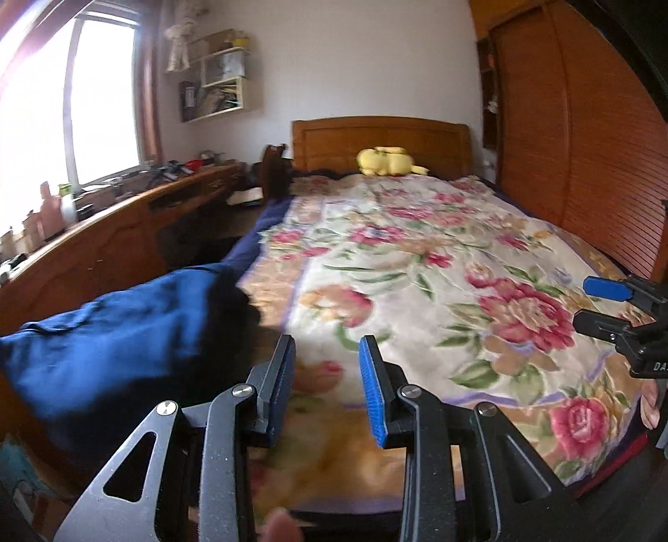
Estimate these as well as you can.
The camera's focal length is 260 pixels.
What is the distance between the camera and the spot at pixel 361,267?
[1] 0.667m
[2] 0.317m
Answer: 1
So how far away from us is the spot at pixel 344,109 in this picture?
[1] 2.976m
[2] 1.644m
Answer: 2
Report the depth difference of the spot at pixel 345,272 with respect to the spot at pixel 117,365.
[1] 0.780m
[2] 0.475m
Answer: 2
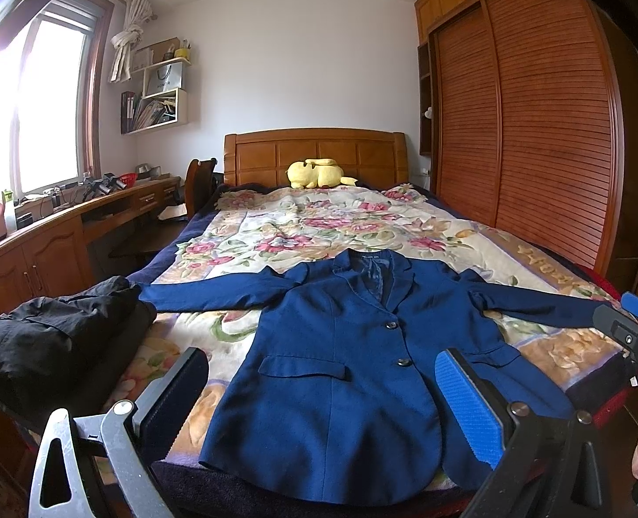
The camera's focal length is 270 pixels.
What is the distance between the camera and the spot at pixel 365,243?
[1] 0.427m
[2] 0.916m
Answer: 2
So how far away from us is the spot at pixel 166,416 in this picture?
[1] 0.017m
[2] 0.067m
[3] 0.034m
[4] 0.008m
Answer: 2
